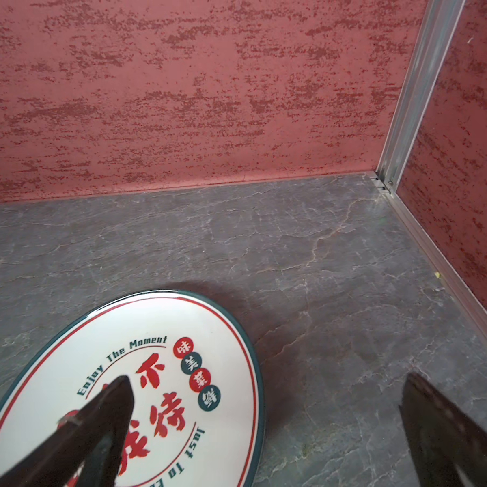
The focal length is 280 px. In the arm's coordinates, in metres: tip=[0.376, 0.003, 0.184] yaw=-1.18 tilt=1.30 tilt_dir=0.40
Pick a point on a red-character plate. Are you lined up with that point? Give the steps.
Red-character plate: at (166, 339)
Where the gripper would land, going straight down: (267, 484)
Offset right in the picture ≈ -0.095 m
Offset up in the picture ≈ 0.098 m
Picture right, in the arm's axes = (cos(yaw), sin(yaw)) = (cos(-1.18), sin(-1.18)) = (0.381, -0.925)
Picture up, in the arm's axes = (-sin(yaw), cos(yaw)) = (0.925, 0.381)
Move = offset right × picture right + offset up × picture up = -0.095 × (0.381, -0.925) + 0.098 × (0.925, 0.381) = (0.054, 0.125) m
Target = tip + move = (0.376, 0.003) + (0.054, 0.125) = (0.430, 0.128) m
Length of the move = √(0.054² + 0.125²) = 0.136 m
Lined up (within 0.02 m)? 0.136 ≥ 0.02, so no
